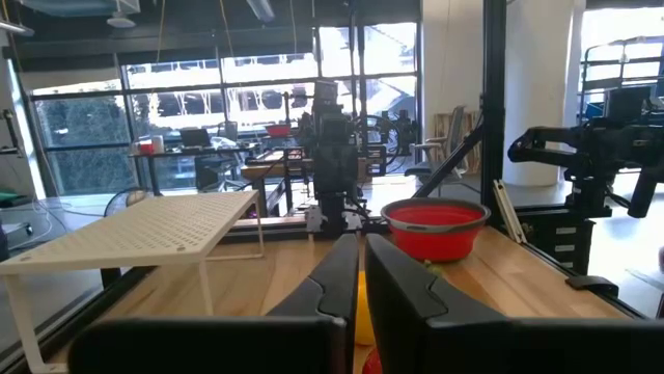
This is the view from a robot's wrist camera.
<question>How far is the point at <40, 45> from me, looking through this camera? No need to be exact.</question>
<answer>387 cm</answer>
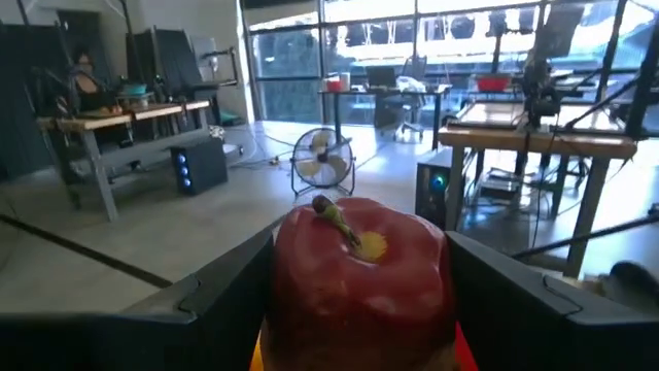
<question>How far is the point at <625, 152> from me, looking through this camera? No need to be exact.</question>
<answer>127 cm</answer>
